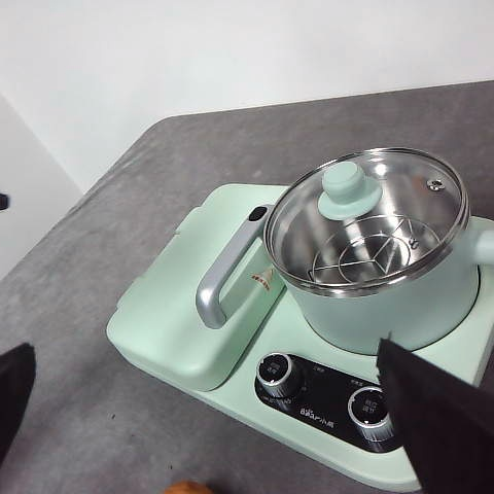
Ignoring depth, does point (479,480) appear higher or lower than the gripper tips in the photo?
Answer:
Lower
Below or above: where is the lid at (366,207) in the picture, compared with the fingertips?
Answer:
Above
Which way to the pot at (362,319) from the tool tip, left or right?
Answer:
Right
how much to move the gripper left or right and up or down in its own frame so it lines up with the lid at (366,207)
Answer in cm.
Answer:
12.0 centimetres right, 2.7 centimetres down
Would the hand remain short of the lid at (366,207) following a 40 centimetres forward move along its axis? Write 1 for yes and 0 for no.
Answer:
0
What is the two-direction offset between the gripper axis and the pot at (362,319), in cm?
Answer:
11.7 centimetres right, 10.6 centimetres down
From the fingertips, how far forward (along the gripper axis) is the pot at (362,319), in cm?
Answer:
About 20.1 centimetres
